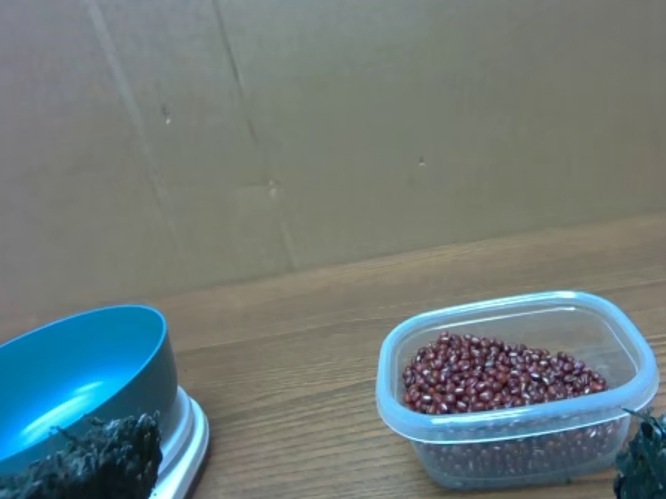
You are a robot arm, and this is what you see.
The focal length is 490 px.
Operator: Sideways adjustment for the blue bowl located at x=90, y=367? A rough figure will do.
Robot: left by 254 mm
Operator: How far forward, along the gripper's axis, is the blue bowl from the tips of the jaws? A rough figure will do.
Robot: 249 mm
